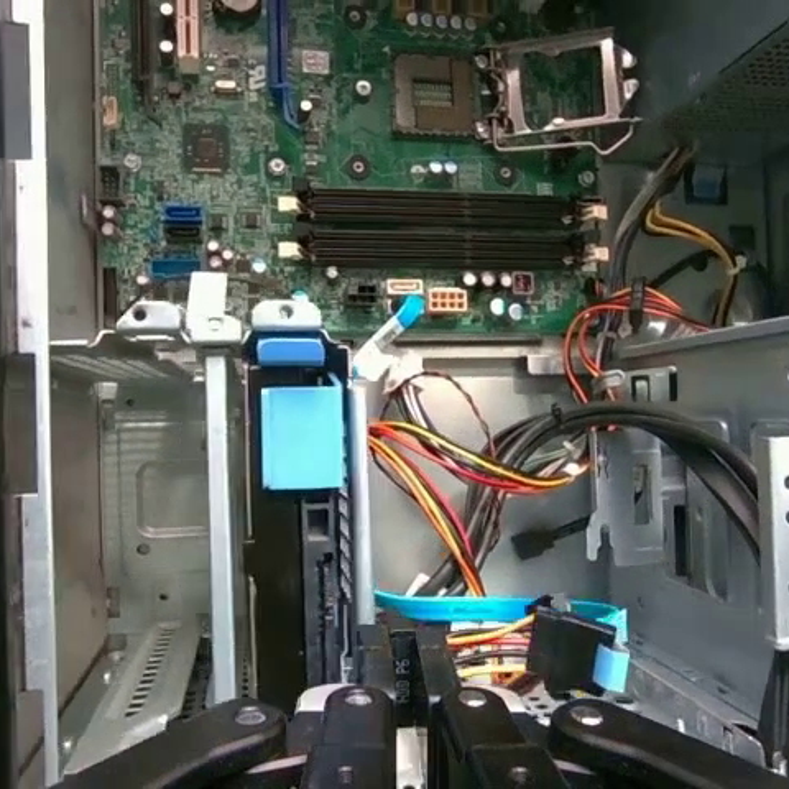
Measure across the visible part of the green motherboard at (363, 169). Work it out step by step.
Physical size ≈ 24.0 cm
Opposite edges: (101, 169), (594, 169)
Apparent size = 594 − 101 = 493 px
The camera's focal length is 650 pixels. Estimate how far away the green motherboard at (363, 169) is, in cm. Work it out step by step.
Depth = focal length × physical size / apparent size = 650 × 24.0 / 493 = 31.6 cm
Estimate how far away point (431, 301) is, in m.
0.305
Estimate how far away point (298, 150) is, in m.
0.309
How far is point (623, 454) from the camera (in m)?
0.287
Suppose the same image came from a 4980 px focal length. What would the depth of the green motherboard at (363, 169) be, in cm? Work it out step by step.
Depth = focal length × physical size / apparent size = 4980 × 24.0 / 493 = 242.4 cm
